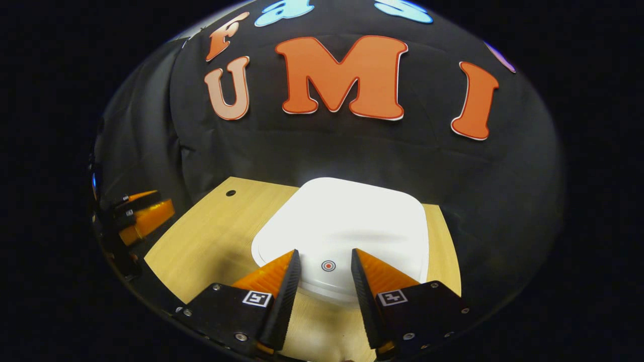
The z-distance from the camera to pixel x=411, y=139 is thirty-nine centimetres.
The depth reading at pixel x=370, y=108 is thirty-six centimetres.
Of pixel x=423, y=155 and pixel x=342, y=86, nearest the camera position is pixel x=342, y=86.
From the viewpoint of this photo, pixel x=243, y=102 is forty-four centimetres away.
